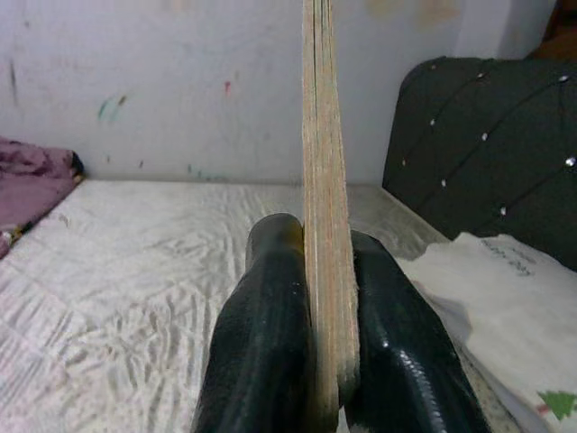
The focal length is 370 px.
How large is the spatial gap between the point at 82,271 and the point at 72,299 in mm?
109

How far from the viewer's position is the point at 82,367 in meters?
0.626

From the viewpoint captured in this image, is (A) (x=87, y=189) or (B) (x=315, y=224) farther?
(A) (x=87, y=189)

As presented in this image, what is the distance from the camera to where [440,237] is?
124.5cm

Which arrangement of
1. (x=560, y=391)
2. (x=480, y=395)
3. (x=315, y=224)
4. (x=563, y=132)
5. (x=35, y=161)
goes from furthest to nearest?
(x=35, y=161) → (x=563, y=132) → (x=480, y=395) → (x=560, y=391) → (x=315, y=224)

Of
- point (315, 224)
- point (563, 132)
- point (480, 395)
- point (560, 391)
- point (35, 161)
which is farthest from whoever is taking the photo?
point (35, 161)

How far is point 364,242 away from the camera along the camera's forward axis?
0.276 ft

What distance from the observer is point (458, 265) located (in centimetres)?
83.2

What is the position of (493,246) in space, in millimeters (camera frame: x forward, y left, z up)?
(851, -475, -74)

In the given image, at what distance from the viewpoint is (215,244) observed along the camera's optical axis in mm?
1059

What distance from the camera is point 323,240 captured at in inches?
2.78

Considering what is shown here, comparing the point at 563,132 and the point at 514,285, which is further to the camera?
the point at 563,132

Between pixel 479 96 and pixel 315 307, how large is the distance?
1243 mm

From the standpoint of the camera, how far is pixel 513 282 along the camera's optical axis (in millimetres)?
721

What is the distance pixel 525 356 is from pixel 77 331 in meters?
0.803

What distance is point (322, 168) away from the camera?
83 mm

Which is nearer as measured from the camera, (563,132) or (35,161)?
(563,132)

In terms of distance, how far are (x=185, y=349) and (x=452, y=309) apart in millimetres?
540

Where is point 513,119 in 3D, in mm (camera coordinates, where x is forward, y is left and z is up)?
(985, -605, 259)

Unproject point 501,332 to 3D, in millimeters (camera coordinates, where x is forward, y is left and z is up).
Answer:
(649, -377, -210)

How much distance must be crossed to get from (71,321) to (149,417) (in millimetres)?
296

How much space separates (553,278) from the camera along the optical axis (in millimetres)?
715
